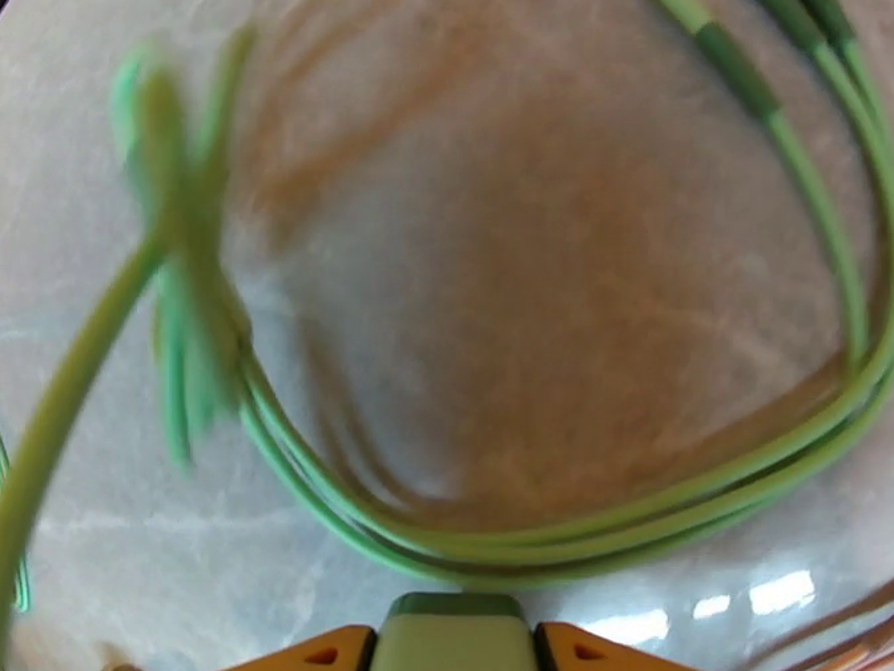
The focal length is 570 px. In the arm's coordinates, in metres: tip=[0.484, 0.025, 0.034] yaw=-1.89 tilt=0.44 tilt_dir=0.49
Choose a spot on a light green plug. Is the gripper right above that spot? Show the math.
Light green plug: pixel (455, 666)
Spot straight below the gripper: (466, 628)
Offset right in the image ≈ 0.002 m
Offset up in the image ≈ 0.002 m
Image right, in the arm's axes = (cos(yaw), sin(yaw)) = (cos(-1.89), sin(-1.89)) = (-0.314, -0.949)
Image up, in the arm's axes = (-sin(yaw), cos(yaw)) = (0.949, -0.314)
Move = offset right × image right + offset up × image up = 0.002 × (-0.314, -0.949) + 0.002 × (0.949, -0.314) = (0.001, -0.003) m
New position = tip + move = (0.484, 0.025) + (0.001, -0.003) = (0.485, 0.022) m
Length of the move = √(0.001² + (-0.003)²) = 0.003 m
Lined up (within 0.02 m)? 0.003 < 0.02, so yes
